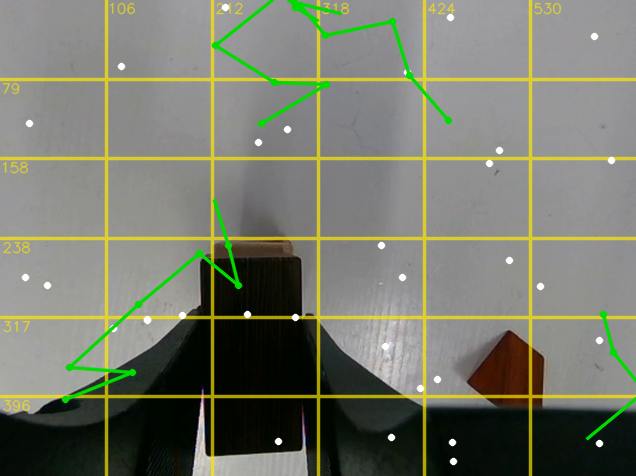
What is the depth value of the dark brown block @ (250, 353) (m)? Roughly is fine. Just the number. 0.14
